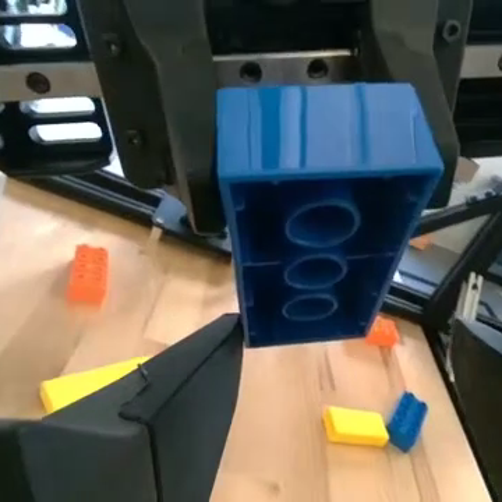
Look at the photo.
1. width of the yellow block at x=356, y=427?
1. 1.5 cm
2. 3.2 cm
2
2. I'd like the distance from the camera to the blue block at x=331, y=168.
1. 3.6 cm
2. 12.4 cm
3. 6.7 cm
3
